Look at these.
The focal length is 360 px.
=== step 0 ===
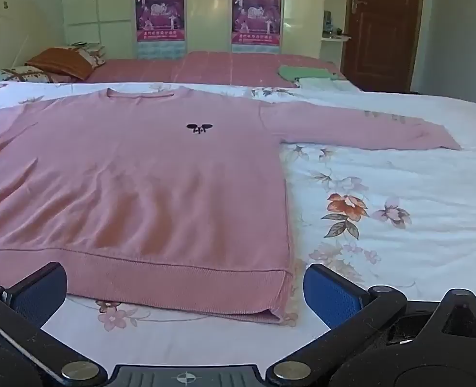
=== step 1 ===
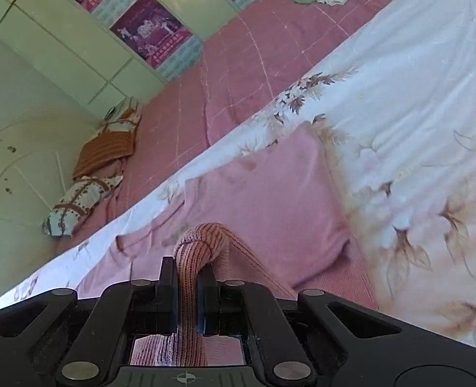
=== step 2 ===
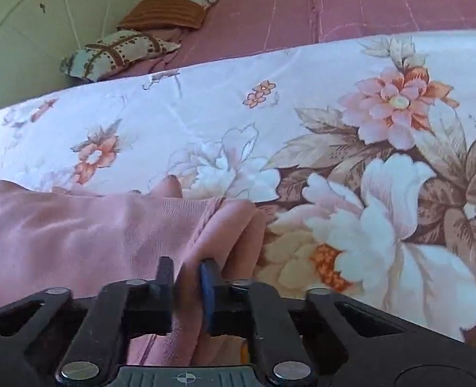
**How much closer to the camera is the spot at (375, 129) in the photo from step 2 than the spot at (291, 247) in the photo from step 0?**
11 centimeters

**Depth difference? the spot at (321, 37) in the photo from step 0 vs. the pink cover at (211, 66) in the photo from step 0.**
69 centimeters

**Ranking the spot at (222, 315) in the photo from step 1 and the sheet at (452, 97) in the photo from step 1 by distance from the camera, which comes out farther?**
the sheet at (452, 97) in the photo from step 1

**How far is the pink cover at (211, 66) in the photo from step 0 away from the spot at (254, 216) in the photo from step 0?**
167 centimeters

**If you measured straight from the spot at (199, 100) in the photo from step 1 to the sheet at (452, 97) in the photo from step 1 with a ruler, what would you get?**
134 centimeters

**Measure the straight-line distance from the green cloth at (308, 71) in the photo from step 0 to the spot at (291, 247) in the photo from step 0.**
165 centimeters

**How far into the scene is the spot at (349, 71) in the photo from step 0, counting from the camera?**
316 centimeters

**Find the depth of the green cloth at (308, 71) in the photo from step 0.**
181 centimeters

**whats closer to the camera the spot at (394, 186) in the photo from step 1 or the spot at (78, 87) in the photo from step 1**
the spot at (394, 186) in the photo from step 1

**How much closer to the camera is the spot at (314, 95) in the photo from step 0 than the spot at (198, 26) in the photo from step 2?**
67 centimeters

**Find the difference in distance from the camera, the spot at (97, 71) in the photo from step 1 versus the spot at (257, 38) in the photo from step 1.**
94 centimeters

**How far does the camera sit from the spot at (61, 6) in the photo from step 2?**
120 centimeters

